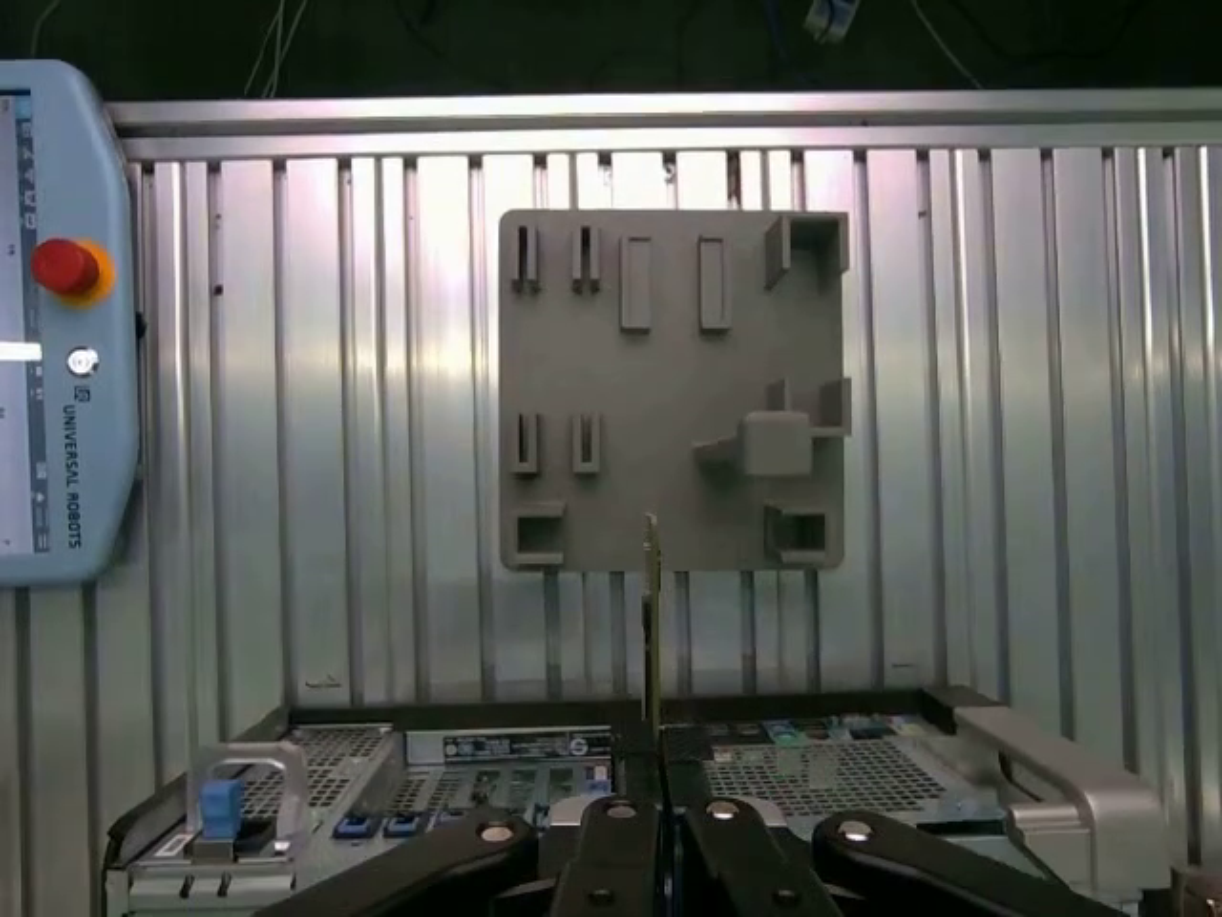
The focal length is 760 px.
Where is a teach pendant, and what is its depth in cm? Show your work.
Position in the image: (56, 323)
Edge pixels: (69, 65), (69, 583)
Size in pixels = 583 - 65 = 518 px
Actual size ≈ 29.3 cm
Distance from the camera = focal length × actual size / size in pixels = 760 × 29.3 / 518 = 43.0 cm
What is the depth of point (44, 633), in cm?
45.0
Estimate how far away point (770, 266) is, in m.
0.446
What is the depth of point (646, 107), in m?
0.465
